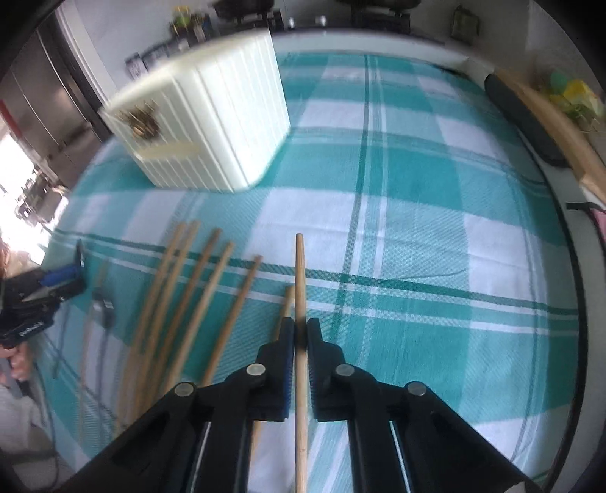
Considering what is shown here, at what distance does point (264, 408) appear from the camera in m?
0.063

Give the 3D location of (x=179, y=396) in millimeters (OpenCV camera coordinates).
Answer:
(-37, 42, 57)

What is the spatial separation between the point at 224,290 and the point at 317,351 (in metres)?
0.107

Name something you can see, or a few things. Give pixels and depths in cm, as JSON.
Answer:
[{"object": "others", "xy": [182, 303], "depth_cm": 17.0}]

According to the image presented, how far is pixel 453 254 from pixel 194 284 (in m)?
0.209

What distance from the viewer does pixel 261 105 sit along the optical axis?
0.563ft

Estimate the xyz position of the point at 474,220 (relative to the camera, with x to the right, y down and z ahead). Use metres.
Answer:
(0.157, -0.038, 0.163)

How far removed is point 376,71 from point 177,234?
43.7cm

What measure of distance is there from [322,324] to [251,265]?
0.070 metres

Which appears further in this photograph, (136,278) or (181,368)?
(136,278)

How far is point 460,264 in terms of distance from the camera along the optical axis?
151mm

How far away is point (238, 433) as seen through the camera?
0.152 feet

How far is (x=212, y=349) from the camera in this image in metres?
0.153

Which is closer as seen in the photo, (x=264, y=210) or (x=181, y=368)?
(x=181, y=368)

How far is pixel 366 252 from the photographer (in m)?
0.168

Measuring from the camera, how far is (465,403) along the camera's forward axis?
4.25 inches

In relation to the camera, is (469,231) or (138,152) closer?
(469,231)

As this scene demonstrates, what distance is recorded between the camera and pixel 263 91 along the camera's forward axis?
165 mm
